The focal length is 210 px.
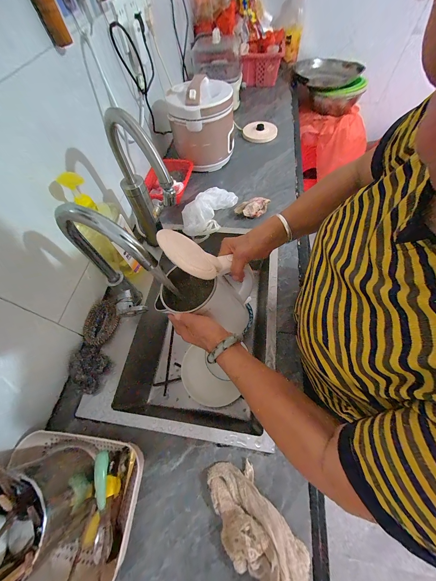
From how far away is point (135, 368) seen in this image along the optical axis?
2.163 feet

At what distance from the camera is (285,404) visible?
266 mm

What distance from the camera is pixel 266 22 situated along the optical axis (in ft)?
3.289

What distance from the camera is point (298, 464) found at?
0.234 meters

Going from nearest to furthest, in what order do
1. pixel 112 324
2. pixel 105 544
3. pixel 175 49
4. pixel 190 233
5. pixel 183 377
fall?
1. pixel 105 544
2. pixel 112 324
3. pixel 183 377
4. pixel 190 233
5. pixel 175 49

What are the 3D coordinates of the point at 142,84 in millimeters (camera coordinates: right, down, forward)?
(-233, -636, 649)

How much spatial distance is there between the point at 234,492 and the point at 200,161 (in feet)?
3.153

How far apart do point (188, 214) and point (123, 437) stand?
1.989ft

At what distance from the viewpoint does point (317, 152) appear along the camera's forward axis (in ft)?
3.849

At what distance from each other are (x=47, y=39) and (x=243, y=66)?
36.96 inches

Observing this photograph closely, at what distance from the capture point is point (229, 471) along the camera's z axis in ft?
1.294

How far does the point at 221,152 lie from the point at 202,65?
1.967 ft

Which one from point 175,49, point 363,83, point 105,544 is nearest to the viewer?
point 105,544

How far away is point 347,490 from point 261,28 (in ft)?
5.417

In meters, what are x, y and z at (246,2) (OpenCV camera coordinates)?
(0.122, -1.247, 0.912)

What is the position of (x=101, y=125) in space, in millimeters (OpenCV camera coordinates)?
(-333, -472, 600)

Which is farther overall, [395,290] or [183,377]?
[183,377]

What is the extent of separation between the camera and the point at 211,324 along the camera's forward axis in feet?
1.134

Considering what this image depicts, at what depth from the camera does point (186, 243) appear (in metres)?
0.355

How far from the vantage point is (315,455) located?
228mm

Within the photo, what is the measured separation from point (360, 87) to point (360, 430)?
154.7 centimetres

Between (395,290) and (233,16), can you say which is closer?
(395,290)

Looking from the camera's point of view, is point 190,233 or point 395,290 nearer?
point 395,290
